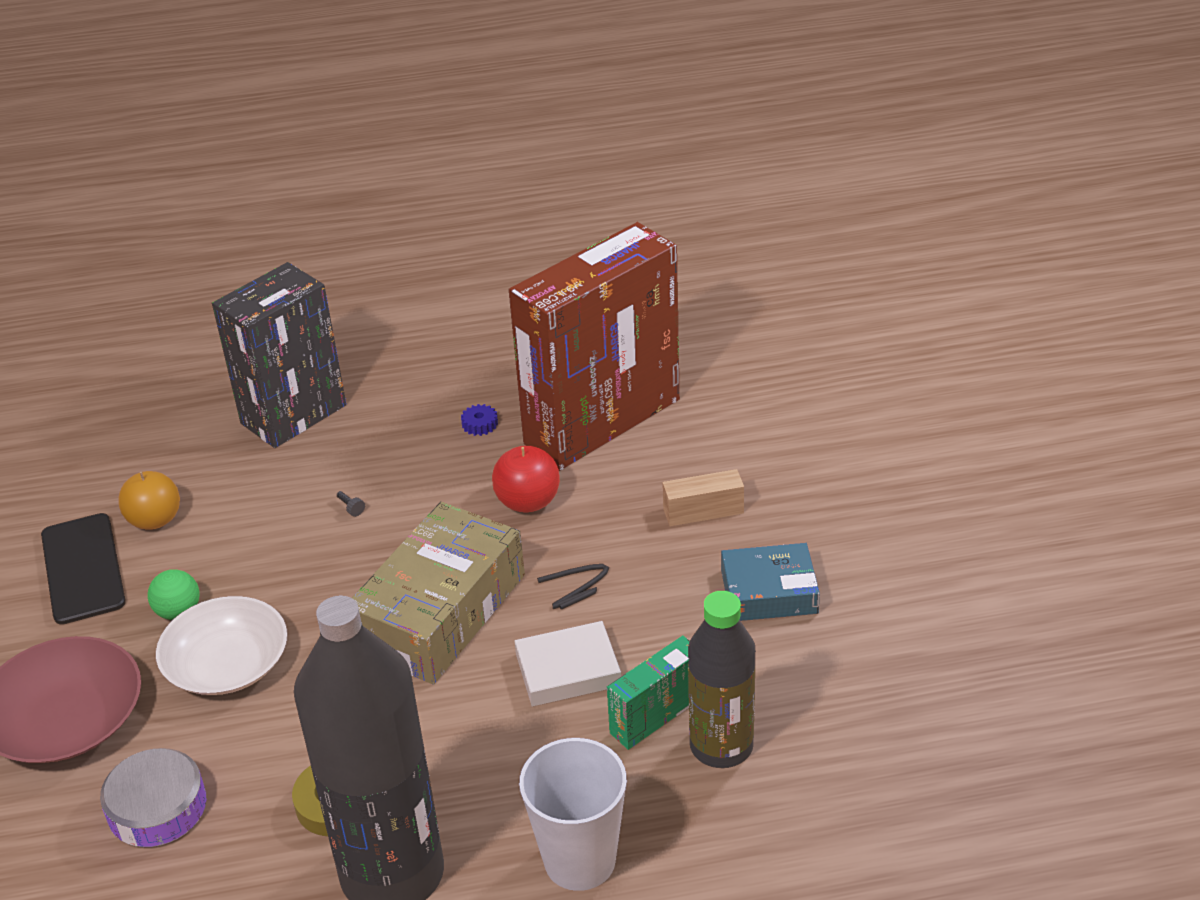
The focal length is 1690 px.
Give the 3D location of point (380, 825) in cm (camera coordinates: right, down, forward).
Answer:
(-16.9, 28.9, 130.5)

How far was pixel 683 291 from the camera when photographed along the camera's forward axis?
6.623ft

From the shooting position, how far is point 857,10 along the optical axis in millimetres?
2544

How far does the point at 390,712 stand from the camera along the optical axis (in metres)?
1.238

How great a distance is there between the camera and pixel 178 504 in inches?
68.32

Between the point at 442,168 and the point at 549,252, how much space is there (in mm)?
254

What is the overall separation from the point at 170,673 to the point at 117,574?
166mm

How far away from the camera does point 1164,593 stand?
5.290ft

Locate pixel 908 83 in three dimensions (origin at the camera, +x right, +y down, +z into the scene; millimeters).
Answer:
(432, -513, 2371)

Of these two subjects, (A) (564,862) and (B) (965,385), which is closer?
(A) (564,862)

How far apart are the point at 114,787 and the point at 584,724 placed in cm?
41.0

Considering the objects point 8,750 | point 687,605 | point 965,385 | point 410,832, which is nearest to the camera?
point 410,832

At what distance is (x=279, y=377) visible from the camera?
1788mm

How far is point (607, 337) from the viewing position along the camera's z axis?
5.670ft

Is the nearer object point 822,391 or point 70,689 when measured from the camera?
point 70,689

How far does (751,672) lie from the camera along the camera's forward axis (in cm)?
141.7

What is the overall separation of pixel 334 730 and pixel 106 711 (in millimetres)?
416
